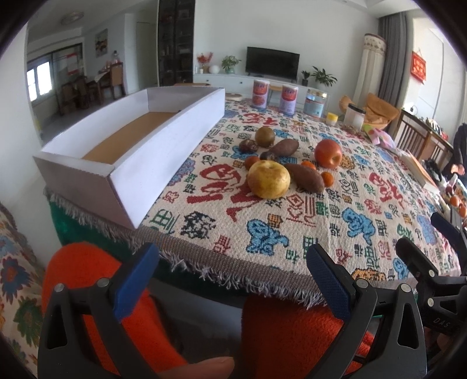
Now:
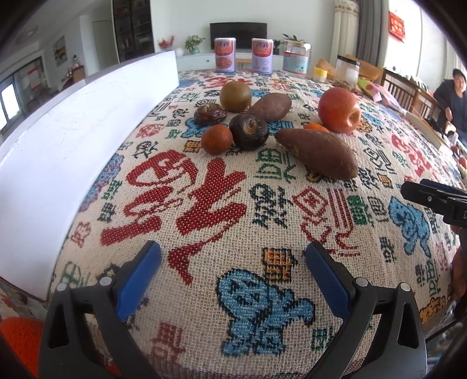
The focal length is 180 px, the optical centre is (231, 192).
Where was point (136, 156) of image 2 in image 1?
[203, 163]
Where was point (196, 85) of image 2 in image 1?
[237, 118]
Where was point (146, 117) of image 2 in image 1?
[205, 138]
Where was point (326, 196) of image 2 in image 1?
[304, 199]
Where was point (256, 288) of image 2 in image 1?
[263, 227]
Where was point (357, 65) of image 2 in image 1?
[363, 113]
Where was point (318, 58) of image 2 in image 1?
[342, 94]
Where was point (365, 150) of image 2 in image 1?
[340, 180]
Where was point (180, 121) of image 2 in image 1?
[229, 146]
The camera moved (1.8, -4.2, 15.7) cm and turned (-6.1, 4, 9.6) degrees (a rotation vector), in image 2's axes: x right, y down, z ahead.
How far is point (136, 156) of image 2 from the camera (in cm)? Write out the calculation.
Same point in image 1: (203, 163)
Lens distortion: too large to triangulate
Estimated depth ~ 18.5 cm
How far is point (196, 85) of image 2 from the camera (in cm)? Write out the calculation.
Same point in image 1: (237, 118)
Lens distortion: too large to triangulate
Estimated depth ~ 37.1 cm
